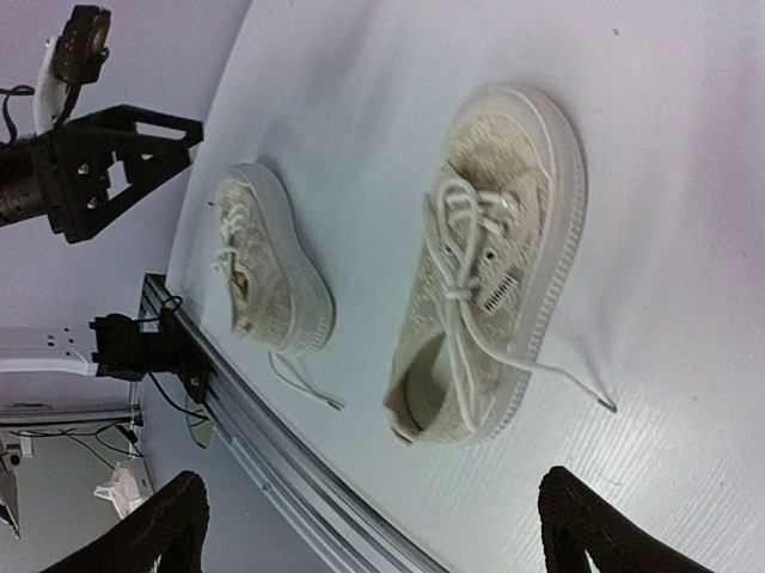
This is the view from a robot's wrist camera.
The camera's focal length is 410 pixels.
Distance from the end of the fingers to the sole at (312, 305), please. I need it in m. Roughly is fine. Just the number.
0.29
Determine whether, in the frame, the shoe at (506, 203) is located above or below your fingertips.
above
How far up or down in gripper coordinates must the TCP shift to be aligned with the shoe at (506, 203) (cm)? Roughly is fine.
up by 3
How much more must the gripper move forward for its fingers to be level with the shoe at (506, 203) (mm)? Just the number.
160
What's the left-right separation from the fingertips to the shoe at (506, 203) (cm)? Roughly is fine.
right by 7
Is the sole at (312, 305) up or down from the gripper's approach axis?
down
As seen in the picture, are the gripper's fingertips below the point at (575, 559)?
no
